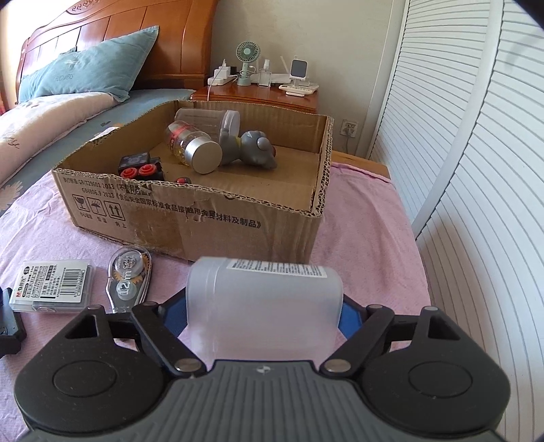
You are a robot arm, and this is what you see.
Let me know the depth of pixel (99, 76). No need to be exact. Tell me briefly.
Measured from the camera, pixel (99, 76) is 73 cm away.
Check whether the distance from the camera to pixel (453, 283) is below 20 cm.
No.
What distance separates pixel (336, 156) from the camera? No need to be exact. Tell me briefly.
The camera sees pixel (336, 156) at a depth of 40 cm.
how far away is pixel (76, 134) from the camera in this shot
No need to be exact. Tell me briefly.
From the lens, pixel (76, 134) is about 61 cm away.
